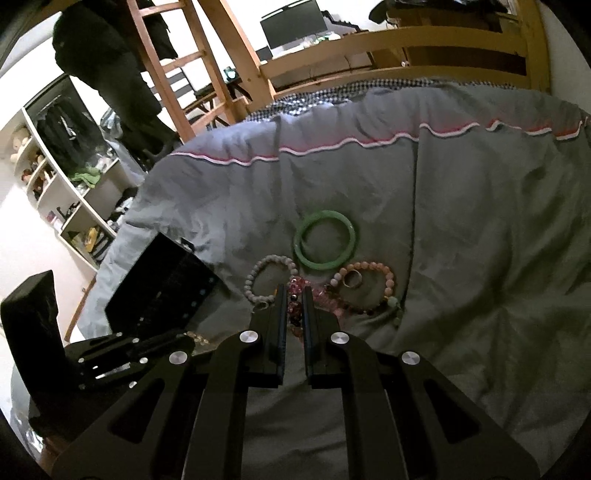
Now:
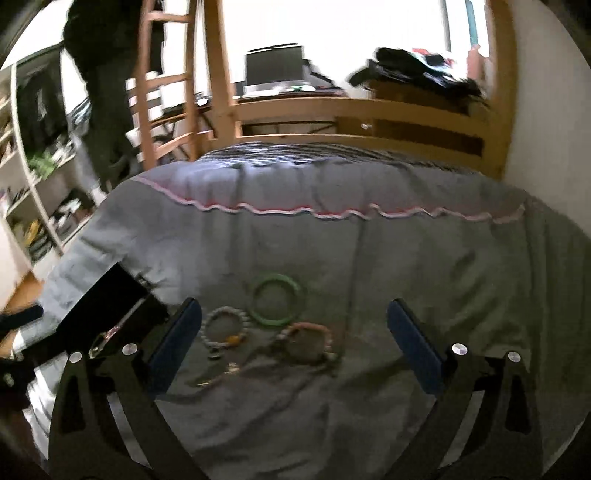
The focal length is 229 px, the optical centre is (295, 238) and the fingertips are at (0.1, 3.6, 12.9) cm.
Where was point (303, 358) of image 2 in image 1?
[360, 306]
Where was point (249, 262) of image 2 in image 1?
[294, 204]
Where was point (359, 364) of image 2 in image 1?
[426, 308]
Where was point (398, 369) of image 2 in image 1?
[473, 313]
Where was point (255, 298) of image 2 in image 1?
[303, 242]
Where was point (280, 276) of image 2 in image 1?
[328, 212]
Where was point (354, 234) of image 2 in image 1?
[406, 157]
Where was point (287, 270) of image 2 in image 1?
[335, 205]
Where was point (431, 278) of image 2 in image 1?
[500, 195]
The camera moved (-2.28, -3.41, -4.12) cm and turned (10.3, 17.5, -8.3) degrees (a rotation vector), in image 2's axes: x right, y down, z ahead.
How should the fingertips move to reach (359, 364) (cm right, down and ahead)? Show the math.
Same point in image 1: (426, 308)
Lens distortion: too large to triangulate
Depth by eye ≈ 21.4 cm
Right of the camera ≈ 6.9 cm
Down from the camera ≈ 13.6 cm
Offset = (right, down, depth) - fingertips = (6.9, 13.6, 21.4) - (0.1, 3.6, 12.9) = (6.8, 10.0, 8.5) cm
Is that point where the fingertips would close? no
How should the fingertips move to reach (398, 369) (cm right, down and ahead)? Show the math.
Same point in image 1: (473, 313)
Lens distortion: too large to triangulate
Depth by eye ≈ 20.6 cm
Right of the camera ≈ 11.5 cm
Down from the camera ≈ 14.6 cm
Offset = (right, down, depth) - fingertips = (11.5, 14.6, 20.6) - (0.1, 3.6, 12.9) = (11.4, 11.0, 7.7) cm
Is that point where the fingertips would close? no
